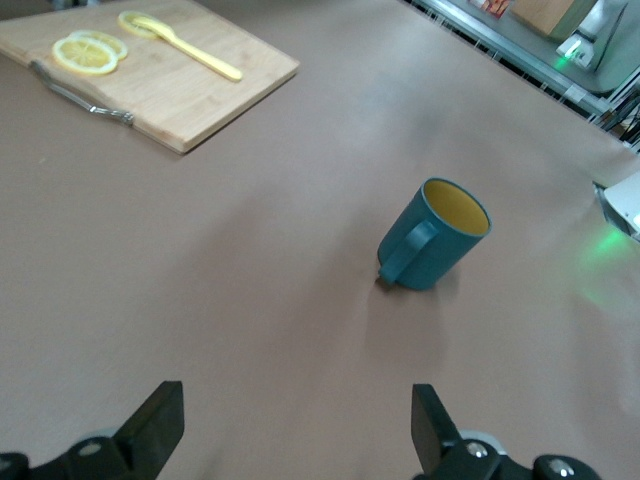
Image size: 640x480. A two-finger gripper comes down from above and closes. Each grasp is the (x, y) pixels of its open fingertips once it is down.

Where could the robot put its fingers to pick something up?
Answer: [[403, 199], [477, 251]]

